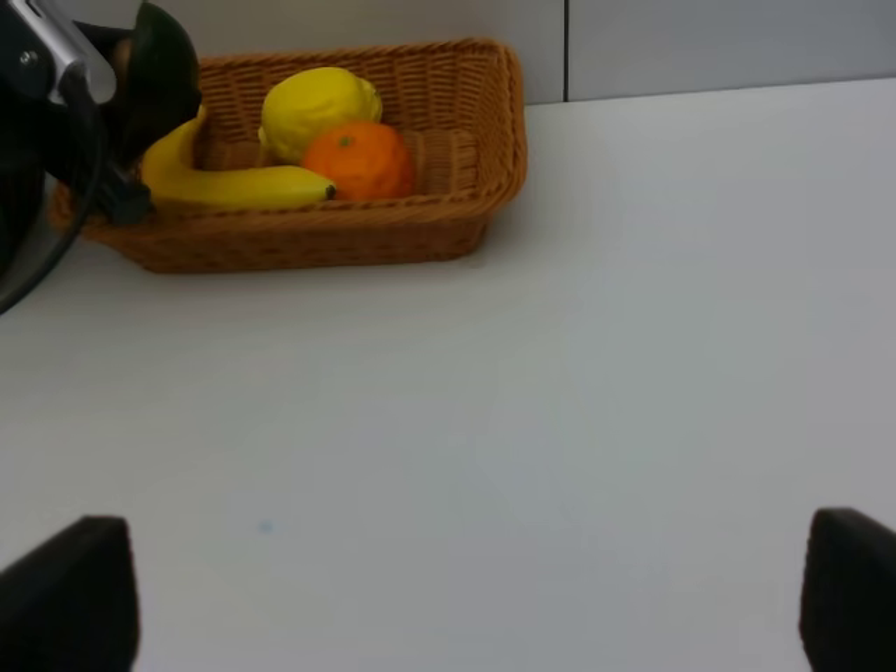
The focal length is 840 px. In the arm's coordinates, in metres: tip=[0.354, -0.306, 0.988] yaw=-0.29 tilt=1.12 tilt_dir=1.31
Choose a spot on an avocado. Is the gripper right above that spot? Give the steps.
Avocado: pixel (161, 63)
Going straight down, the gripper lands: below the image
Gap right in the image ≈ -0.160 m
Gap up in the image ≈ 0.351 m
Image right, in the arm's axes = (cos(yaw), sin(yaw)) = (cos(-0.29), sin(-0.29)) = (0.958, -0.286)
Image up, in the arm's axes = (-sin(yaw), cos(yaw)) = (0.286, 0.958)
Move = gap right * image right + gap up * image up = -0.160 * (0.958, -0.286) + 0.351 * (0.286, 0.958) = (-0.053, 0.382) m
Goal = tip + move = (0.354, -0.306) + (-0.053, 0.382) = (0.301, 0.076) m
Length of the move = sqrt((-0.053)^2 + 0.382^2) = 0.386 m
Lined up (within 0.02 m)? 0.386 >= 0.02, so no
